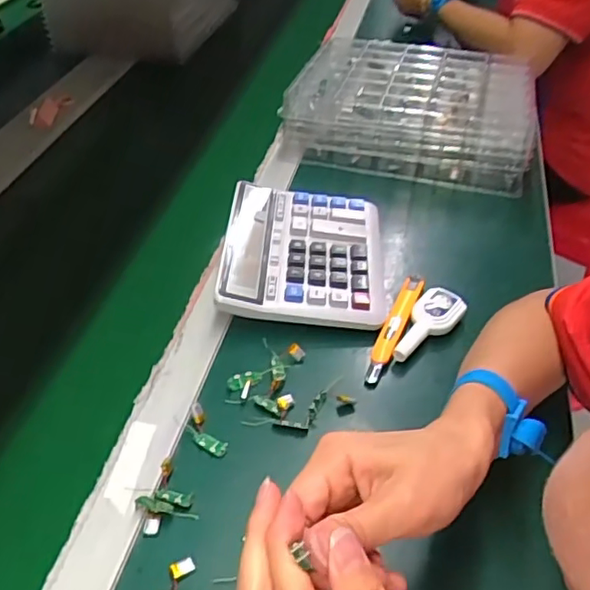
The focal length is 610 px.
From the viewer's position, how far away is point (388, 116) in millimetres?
697

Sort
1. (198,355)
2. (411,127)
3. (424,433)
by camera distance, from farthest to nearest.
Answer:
(411,127)
(198,355)
(424,433)

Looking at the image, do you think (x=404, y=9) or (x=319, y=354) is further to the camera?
(x=404, y=9)

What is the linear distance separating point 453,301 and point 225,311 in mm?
205

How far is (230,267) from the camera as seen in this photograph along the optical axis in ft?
1.842

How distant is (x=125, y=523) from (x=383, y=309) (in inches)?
11.04

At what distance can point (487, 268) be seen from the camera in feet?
2.001

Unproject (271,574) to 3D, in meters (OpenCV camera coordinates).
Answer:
(-0.009, 0.113, 0.244)

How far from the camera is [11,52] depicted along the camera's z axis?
1255 mm

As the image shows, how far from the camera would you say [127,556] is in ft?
1.324

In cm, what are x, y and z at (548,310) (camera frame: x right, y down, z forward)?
(18.6, 1.2, 44.4)

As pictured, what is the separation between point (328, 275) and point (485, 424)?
267 mm

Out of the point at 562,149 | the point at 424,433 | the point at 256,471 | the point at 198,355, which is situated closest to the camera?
the point at 424,433

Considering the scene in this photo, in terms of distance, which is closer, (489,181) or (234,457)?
(234,457)

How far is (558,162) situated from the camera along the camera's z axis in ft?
3.372

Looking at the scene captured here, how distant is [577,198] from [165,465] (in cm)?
95.5

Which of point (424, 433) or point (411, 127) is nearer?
point (424, 433)

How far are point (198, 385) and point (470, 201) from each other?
39.8 centimetres

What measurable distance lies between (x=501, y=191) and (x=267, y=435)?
42.2cm

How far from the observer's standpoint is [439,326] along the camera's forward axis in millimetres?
536

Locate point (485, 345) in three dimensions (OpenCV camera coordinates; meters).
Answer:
(0.131, 0.035, 0.417)

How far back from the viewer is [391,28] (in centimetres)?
113.6

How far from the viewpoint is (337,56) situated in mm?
819
